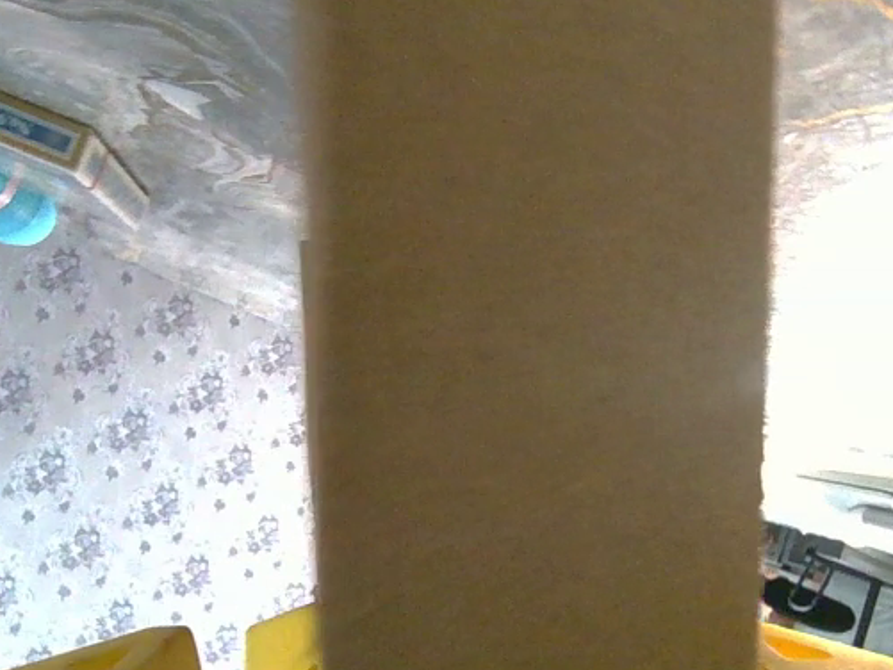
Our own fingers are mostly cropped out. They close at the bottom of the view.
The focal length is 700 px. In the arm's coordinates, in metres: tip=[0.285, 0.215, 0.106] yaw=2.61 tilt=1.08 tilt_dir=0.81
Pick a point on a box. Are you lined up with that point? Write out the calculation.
Box: at (535, 392)
Spot straight below the gripper: (690, 25)
Gap right in the image ≈ -0.004 m
Gap up in the image ≈ 0.038 m (as if seen from straight overhead; perspective puts the point's pixel below the landing spot)
Image right, in the arm's axes = (cos(yaw), sin(yaw)) = (cos(2.61), sin(2.61)) = (-0.862, 0.507)
Image up, in the arm's axes = (-sin(yaw), cos(yaw)) = (-0.507, -0.862)
Move = gap right × image right + gap up × image up = -0.004 × (-0.862, 0.507) + 0.038 × (-0.507, -0.862) = (-0.016, -0.035) m
Target = tip + move = (0.285, 0.215) + (-0.016, -0.035) = (0.269, 0.180) m
Distance to move = √((-0.016)² + (-0.035)²) = 0.038 m
Lined up (within 0.02 m)? 0.038 ≥ 0.02, so no
